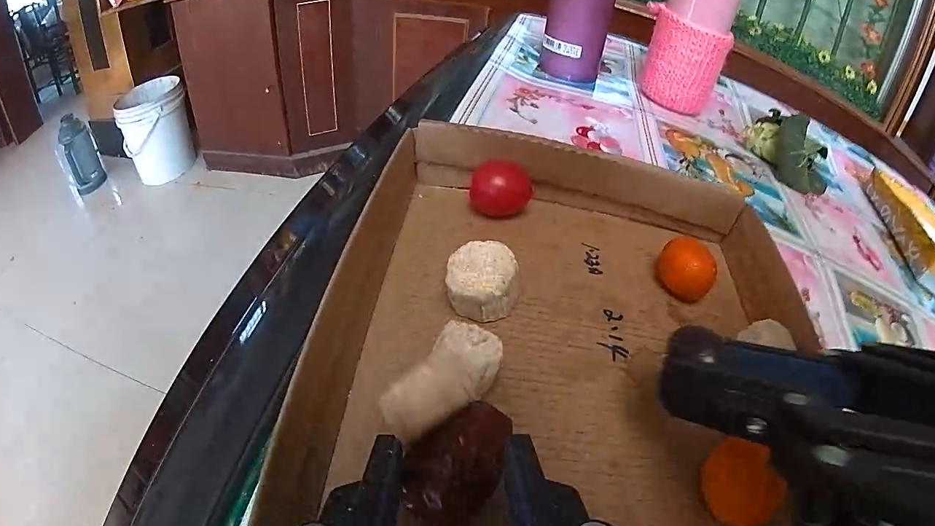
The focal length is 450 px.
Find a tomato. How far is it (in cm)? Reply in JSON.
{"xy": [498, 189], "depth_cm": 21.5}
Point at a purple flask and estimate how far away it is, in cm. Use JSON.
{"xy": [592, 5], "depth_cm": 32.3}
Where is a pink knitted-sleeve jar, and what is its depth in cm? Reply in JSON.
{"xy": [684, 55], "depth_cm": 32.6}
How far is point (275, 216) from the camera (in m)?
1.341
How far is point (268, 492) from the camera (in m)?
0.106
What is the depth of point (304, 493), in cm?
12.6
